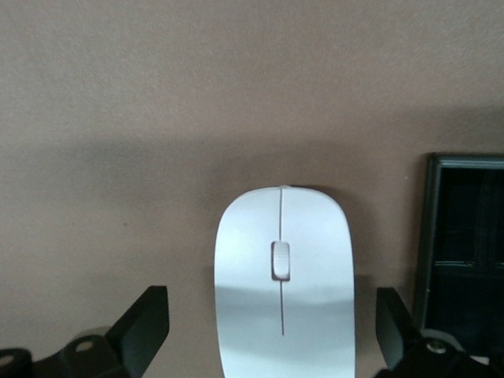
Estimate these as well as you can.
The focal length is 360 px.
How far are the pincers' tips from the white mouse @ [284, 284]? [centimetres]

I'd put it at 3.8 centimetres.

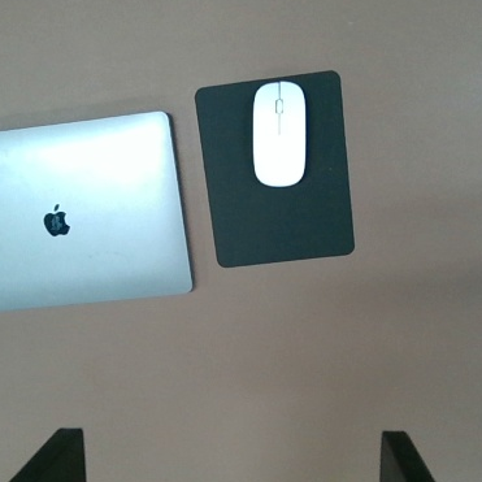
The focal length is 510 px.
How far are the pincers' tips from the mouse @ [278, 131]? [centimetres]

I'd put it at 44.0 centimetres.

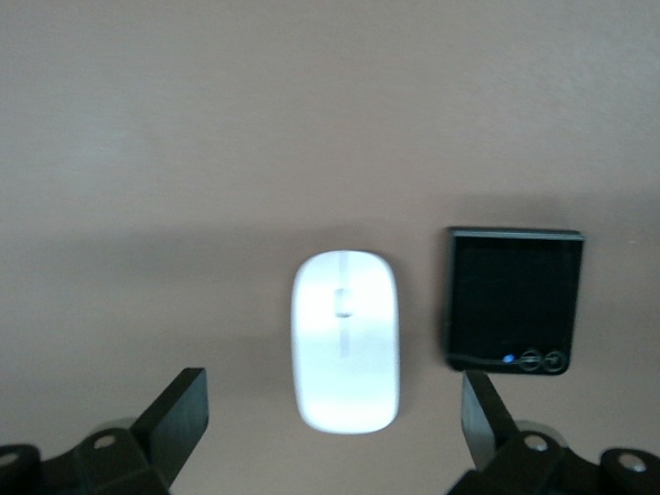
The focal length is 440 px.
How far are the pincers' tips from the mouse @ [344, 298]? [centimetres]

I'd put it at 7.4 centimetres.

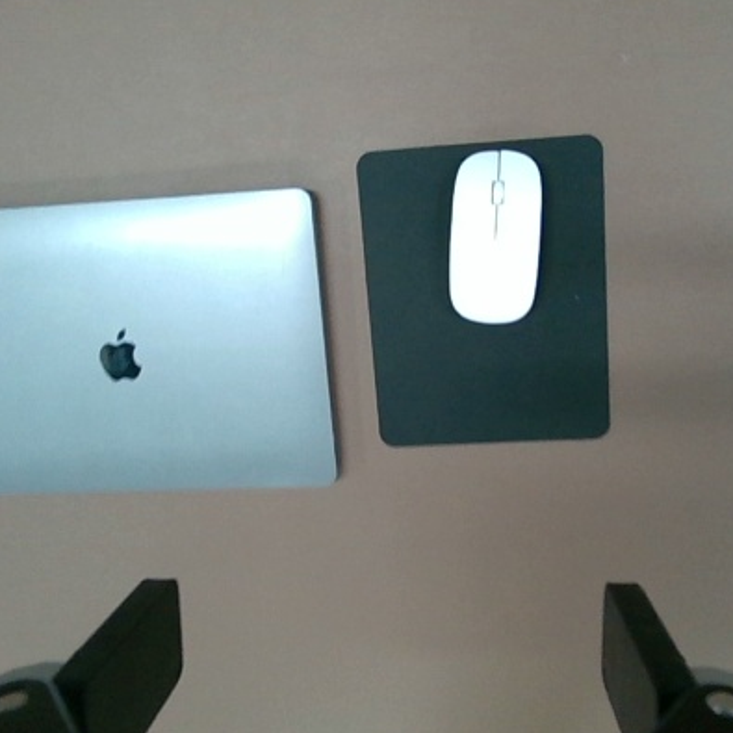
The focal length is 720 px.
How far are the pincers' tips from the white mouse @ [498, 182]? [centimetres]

I'd put it at 34.4 centimetres.

